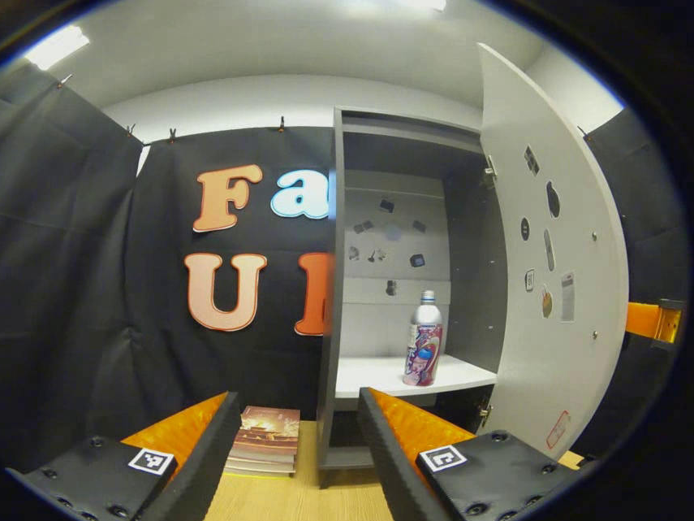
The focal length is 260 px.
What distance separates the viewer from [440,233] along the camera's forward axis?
2.479 feet

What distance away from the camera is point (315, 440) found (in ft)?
2.013

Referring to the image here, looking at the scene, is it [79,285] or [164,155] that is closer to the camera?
[79,285]

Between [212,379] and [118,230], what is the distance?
77.1cm

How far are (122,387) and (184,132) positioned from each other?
1.324m

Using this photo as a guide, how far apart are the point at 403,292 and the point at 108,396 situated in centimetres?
109.6

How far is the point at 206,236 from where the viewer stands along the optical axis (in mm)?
835

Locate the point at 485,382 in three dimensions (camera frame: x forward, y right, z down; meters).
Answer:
(0.409, 0.290, 0.258)

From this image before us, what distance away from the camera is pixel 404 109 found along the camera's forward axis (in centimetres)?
117.4

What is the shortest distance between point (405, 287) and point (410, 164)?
391 millimetres

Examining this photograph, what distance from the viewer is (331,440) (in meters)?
0.474

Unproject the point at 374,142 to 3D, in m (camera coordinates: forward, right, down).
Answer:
(0.556, 0.077, -0.313)

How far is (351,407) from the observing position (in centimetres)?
63.6

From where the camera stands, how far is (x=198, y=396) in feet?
2.302

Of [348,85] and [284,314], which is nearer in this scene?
[284,314]

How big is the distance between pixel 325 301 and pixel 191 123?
1206 millimetres

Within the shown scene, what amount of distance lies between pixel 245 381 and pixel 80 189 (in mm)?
1004

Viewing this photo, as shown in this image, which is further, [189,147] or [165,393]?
[189,147]

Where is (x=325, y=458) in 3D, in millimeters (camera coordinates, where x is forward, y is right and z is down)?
(363, -16, 427)

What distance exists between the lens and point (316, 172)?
0.956m

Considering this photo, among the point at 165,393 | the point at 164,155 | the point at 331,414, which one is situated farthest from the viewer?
the point at 164,155

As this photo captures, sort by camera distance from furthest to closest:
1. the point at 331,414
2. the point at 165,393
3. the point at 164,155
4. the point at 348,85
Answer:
the point at 348,85 → the point at 164,155 → the point at 165,393 → the point at 331,414

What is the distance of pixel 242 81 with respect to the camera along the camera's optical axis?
42.33 inches
